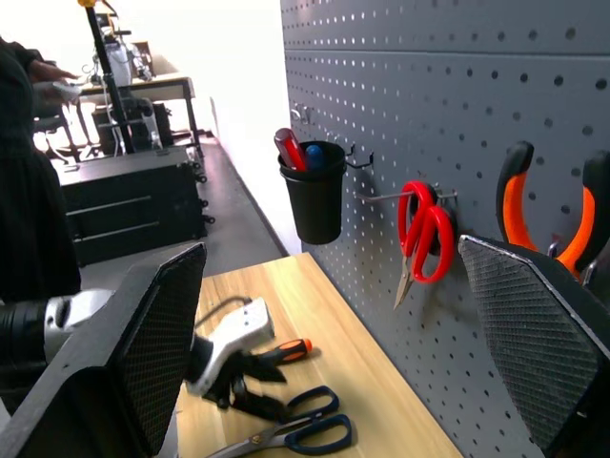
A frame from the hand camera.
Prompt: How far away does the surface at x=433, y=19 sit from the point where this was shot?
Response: 27.8 cm

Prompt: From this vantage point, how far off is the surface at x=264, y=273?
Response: 75.1 cm

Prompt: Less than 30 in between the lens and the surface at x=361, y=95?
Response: yep

